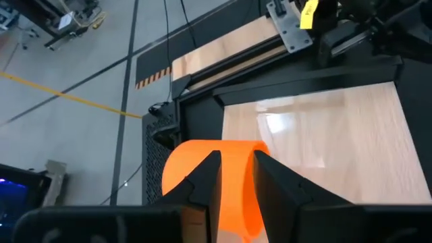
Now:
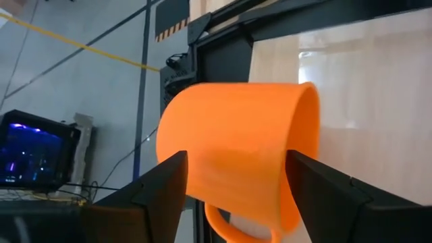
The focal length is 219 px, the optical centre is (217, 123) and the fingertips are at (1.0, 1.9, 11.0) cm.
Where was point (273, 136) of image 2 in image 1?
[236, 176]
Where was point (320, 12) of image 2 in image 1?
[268, 89]
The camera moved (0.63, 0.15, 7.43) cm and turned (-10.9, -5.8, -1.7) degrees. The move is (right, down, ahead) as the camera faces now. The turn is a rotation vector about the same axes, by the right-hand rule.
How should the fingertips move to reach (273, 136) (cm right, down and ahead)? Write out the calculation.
In image 1: (236, 176)
Lens distortion: small
Corrected for the turn = (236, 176) rotated by (10.9, 5.8, 1.7) degrees = (257, 135)
Parallax in x = 257 - 273 = -16 px
Pixels from centre = 257 - 217 = 40 px
Depth = (focal length * move right - pixels from centre * move ahead) / parallax = (219 * 0.63 - 40 * 7.43) / (-16) = (137.97 - 297.2) / (-16) = -159.23 / (-16) = 10.0 cm
Right of the camera = (x - centre x) * depth / focal length = (273 - 217) * 10.0 / 219 = 2.6 cm
Down from the camera = (y - centre y) * depth / focal length = (136 - 123) * 10.0 / 219 = 0.6 cm
Offset = (right, down, depth) - fingertips = (2.6, 0.6, 10.0) - (1.0, 1.9, 11.0) = (1.6, -1.3, -1.0) cm
Between the fingers? maybe
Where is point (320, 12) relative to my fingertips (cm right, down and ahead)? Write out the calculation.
In image 1: (268, 89)
Lens distortion: small
Corrected for the turn = (268, 89) rotated by (10.9, 5.8, 1.7) degrees = (297, 45)
Parallax in y = 45 - 12 = 33 px
Pixels from centre = 45 - 123 = -78 px
Depth = (focal length * move down - pixels from centre * move ahead) / parallax = (219 * 0.15 - (-78) * 7.43) / 33 = (32.85 - (-579.54)) / 33 = 612.39 / 33 = 18.6 cm
Right of the camera ~ 8.9 cm
Down from the camera ~ -9.6 cm
Offset = (right, down, depth) - fingertips = (8.9, -9.6, 18.6) - (1.0, 1.9, 11.0) = (7.9, -11.5, 7.6) cm
Between the fingers? no
